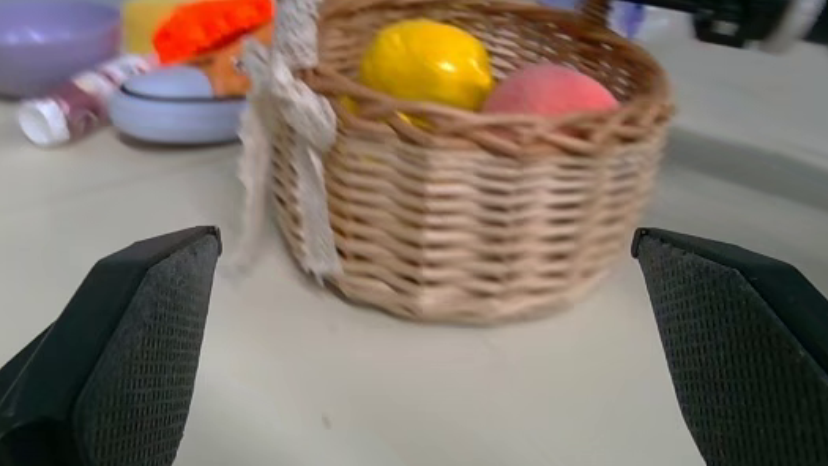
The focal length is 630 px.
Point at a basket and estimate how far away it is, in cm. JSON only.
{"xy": [429, 210], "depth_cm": 24.7}
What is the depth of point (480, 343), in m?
0.270
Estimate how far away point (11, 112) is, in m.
0.451
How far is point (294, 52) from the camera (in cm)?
24.9
